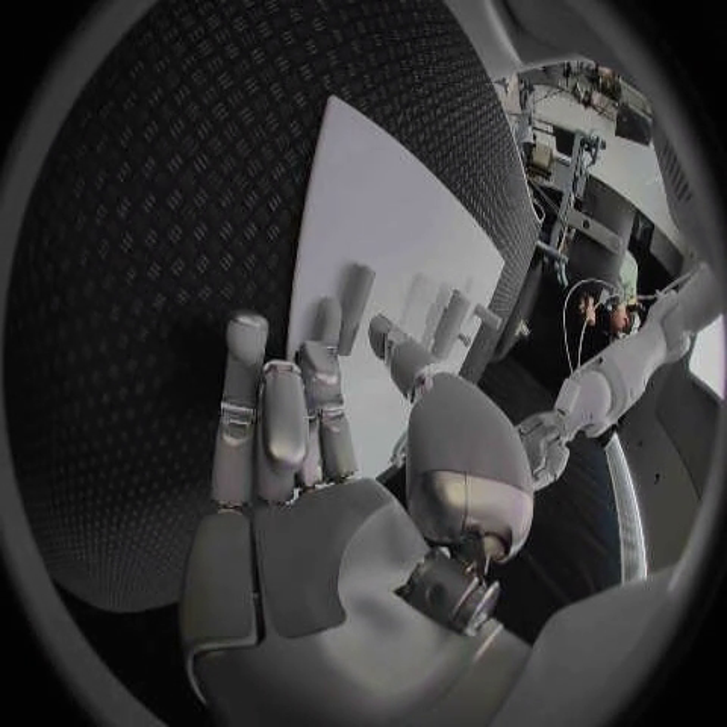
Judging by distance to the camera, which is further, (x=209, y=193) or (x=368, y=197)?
(x=368, y=197)

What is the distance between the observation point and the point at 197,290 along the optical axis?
0.080 metres

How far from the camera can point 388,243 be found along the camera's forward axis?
134mm

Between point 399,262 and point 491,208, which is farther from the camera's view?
point 491,208

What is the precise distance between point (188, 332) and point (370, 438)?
0.229 metres

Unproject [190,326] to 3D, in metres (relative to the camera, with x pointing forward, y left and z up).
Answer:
(0.084, 0.087, 0.015)

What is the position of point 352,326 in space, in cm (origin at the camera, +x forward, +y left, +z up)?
(12.8, 0.3, 1.8)

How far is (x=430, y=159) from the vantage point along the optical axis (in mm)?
120

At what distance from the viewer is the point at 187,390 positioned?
0.096 metres

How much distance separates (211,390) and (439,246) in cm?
20.5

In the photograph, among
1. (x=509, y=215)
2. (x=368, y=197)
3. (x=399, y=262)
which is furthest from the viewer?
(x=509, y=215)

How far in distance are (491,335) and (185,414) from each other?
0.653 metres

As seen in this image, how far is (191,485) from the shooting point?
122 millimetres

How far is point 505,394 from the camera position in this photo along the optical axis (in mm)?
1599

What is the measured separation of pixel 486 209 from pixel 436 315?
0.136m

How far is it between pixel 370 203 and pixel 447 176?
89mm

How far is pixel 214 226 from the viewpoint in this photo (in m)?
0.073

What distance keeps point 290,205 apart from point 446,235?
14.5 cm

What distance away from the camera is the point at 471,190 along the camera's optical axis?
0.165 m

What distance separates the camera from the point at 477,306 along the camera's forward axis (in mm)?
275

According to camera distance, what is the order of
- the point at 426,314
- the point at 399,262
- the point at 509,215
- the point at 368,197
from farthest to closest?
the point at 509,215 → the point at 426,314 → the point at 399,262 → the point at 368,197

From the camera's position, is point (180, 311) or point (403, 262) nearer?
point (180, 311)

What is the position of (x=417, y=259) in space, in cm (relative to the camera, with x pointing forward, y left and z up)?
(16.0, -5.0, 6.9)
